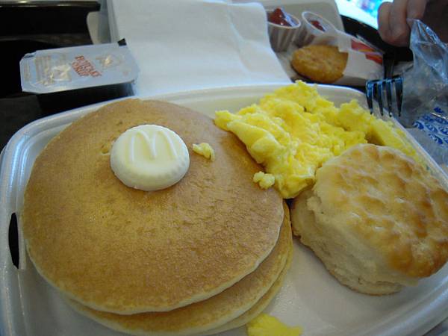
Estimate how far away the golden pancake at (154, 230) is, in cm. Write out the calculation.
Edge pixels: (22, 206), (283, 206)
Actual size ≈ 12.5 cm
Size in the image = 283 − 22 = 261 px
Focal length ≈ 400 px
Depth = focal length × actual size / size in the image = 400 × 12.5 / 261 = 19.2 cm
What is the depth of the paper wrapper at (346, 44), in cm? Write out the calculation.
Edge pixels: (276, 54), (383, 66)
Actual size ≈ 11.2 cm
Size in the image = √((383 − 276)² + (66 − 54)²) = 108 px
Depth = focal length × actual size / size in the image = 400 × 11.2 / 108 = 41.5 cm
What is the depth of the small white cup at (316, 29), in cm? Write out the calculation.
Edge pixels: (298, 32), (335, 32)
Actual size ≈ 4.1 cm
Size in the image = 335 − 298 = 37 px
Depth = focal length × actual size / size in the image = 400 × 4.1 / 37 = 44.3 cm
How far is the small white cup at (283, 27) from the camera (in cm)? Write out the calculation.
Edge pixels: (280, 8), (280, 52)
Actual size ≈ 4.8 cm
Size in the image = 52 − 8 = 44 px
Depth = focal length × actual size / size in the image = 400 × 4.8 / 44 = 43.6 cm
